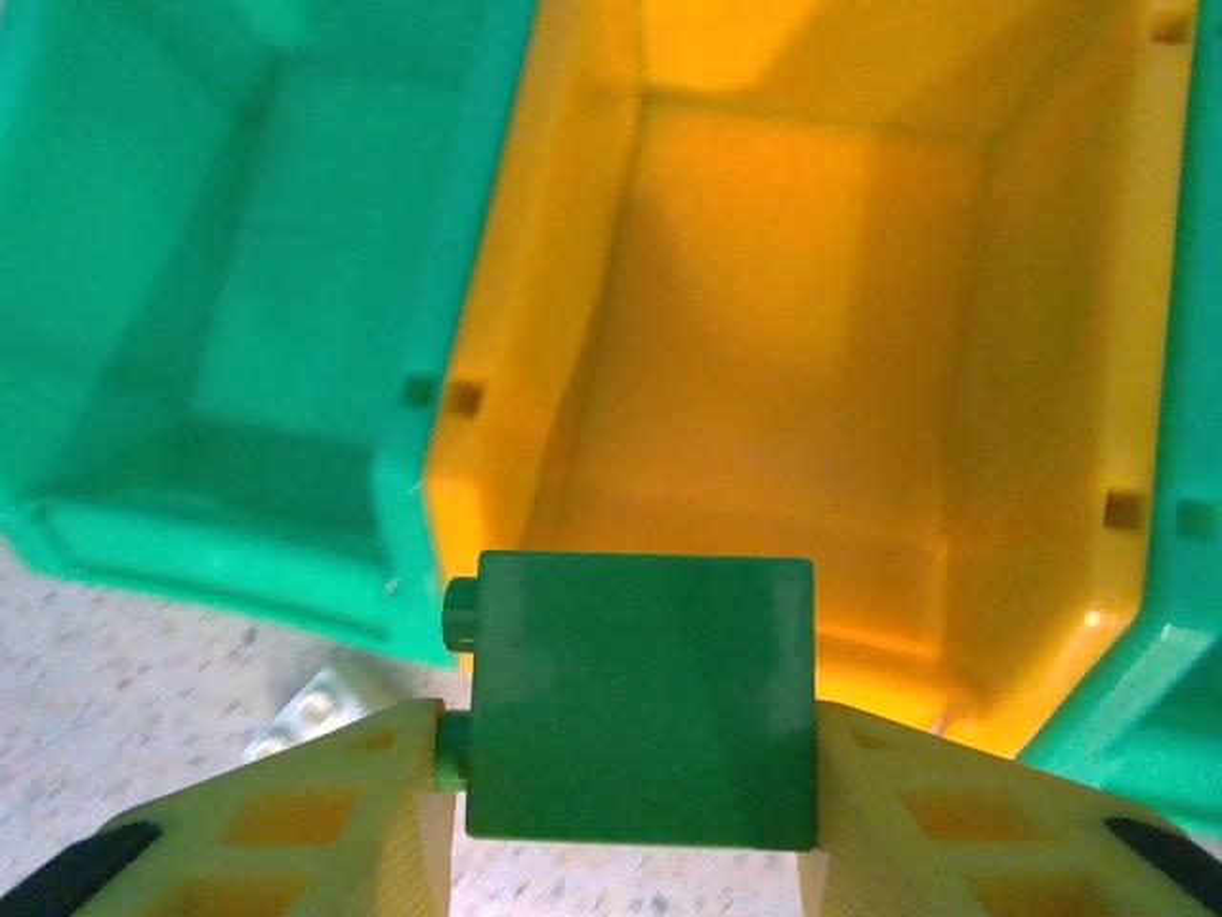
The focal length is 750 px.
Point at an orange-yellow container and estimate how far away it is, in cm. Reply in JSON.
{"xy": [825, 276], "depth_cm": 20.9}
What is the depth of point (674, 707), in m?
0.080
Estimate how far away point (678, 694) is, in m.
0.080
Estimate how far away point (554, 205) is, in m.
0.150
